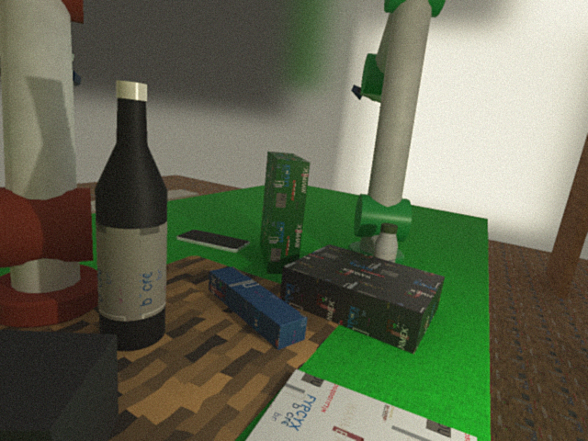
Going straight from the phone at column 213, row 241 to the box at column 364, row 294 covers 42.1 cm.
The image puts the spot at pixel column 152, row 243 at a depth of 40.6 cm.
The distance separating the bottle at column 131, row 231 and the spot at pixel column 152, row 243 is roughly 2.8 cm.
The distance between the lens and the spot at pixel column 87, row 254 is 47.6 cm.
